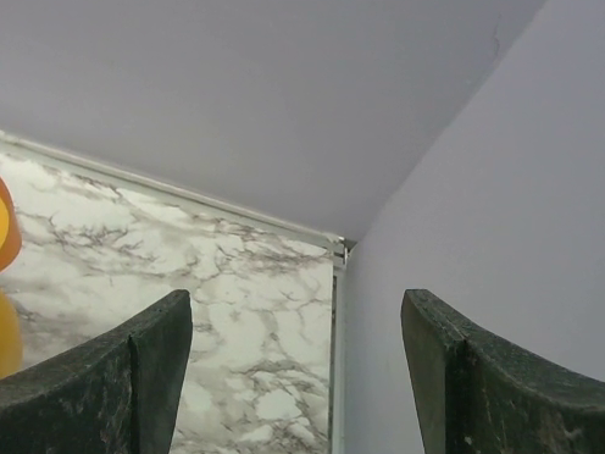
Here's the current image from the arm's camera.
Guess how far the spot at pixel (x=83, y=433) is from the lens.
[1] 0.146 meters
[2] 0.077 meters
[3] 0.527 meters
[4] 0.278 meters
[2] 0.077 meters
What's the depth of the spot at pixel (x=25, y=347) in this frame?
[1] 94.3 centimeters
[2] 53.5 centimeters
[2] 53.5 centimeters
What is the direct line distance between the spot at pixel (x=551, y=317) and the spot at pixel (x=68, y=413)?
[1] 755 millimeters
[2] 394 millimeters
[2] 394 millimeters
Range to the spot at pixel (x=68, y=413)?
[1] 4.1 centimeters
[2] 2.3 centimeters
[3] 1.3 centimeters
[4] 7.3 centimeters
[4] 7.3 centimeters
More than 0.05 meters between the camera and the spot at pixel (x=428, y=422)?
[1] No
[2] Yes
[2] Yes
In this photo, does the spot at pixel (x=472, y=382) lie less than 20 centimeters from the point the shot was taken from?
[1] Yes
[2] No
[1] Yes
